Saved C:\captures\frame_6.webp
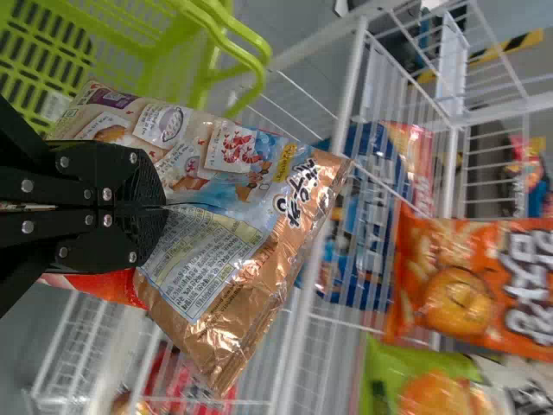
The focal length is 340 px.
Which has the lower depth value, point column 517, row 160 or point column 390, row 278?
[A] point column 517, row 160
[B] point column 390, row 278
[B]
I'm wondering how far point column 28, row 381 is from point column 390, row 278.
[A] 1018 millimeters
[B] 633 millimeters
[A]
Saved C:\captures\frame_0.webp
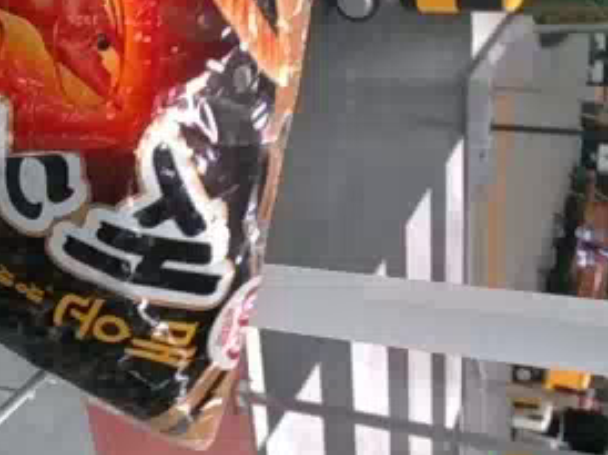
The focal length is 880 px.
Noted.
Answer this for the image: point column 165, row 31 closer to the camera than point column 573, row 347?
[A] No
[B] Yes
[B]
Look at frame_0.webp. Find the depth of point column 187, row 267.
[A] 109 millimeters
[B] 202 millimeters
[B]
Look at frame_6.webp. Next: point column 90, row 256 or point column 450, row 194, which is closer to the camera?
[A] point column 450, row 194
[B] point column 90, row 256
[B]
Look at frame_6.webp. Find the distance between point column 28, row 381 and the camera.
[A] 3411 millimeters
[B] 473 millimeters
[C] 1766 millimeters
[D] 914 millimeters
[D]
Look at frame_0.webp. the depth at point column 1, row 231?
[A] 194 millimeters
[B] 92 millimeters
[A]
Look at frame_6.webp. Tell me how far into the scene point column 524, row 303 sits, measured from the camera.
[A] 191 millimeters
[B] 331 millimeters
[B]
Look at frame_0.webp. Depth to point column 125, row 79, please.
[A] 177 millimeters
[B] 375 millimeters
[A]
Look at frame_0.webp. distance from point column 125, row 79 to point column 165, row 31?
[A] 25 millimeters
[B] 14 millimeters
[B]
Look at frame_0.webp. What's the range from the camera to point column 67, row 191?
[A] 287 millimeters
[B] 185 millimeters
[B]
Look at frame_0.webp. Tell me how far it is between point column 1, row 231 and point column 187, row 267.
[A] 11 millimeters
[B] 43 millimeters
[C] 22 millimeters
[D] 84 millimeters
[B]
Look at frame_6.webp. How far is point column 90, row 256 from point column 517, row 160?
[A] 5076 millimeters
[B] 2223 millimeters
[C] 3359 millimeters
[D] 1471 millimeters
[D]
